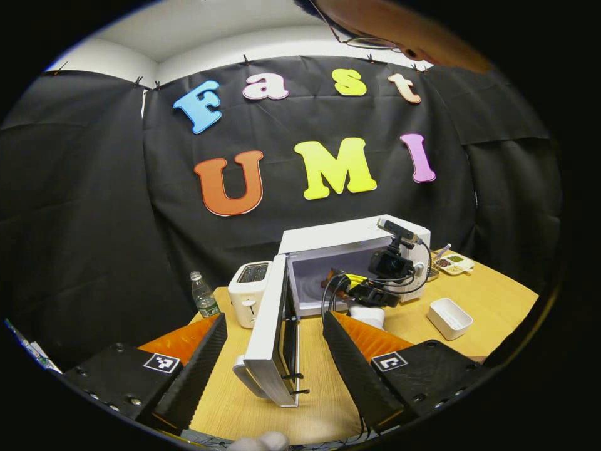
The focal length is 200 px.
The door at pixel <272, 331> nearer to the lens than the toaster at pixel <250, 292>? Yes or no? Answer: yes
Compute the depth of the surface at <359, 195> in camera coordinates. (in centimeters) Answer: 87.1 centimetres
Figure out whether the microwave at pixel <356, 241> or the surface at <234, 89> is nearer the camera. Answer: the microwave at pixel <356, 241>
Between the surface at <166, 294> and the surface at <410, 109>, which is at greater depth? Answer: the surface at <410, 109>
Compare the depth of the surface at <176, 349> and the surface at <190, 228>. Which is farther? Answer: the surface at <190, 228>
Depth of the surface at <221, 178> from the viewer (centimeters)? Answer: 78.3 centimetres
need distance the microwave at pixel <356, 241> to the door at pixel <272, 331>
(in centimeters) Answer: 32.9 centimetres
